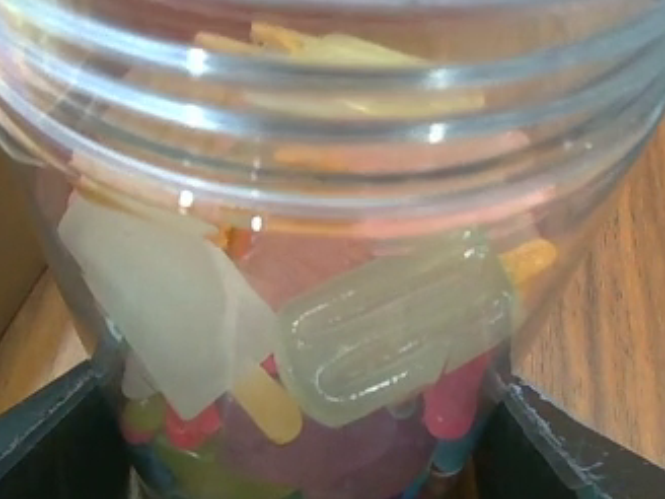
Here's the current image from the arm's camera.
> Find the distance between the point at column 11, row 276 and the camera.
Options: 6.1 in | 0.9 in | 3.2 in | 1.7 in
6.1 in
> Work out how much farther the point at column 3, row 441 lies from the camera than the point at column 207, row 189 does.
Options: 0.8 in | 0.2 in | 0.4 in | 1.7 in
1.7 in
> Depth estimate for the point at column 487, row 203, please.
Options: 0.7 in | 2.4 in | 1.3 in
2.4 in
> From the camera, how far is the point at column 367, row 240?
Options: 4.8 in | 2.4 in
2.4 in
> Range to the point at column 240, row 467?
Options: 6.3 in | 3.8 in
3.8 in
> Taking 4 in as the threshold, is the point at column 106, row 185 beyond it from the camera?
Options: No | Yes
No
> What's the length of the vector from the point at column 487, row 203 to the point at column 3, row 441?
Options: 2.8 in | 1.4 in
2.8 in
